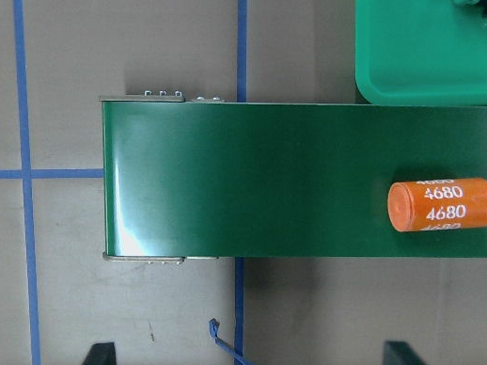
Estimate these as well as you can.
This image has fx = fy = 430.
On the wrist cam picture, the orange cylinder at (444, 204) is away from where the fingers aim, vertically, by 21 mm up.
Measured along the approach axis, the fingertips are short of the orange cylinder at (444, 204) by 222 mm.
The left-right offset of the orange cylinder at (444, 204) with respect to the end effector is 185 mm to the right.
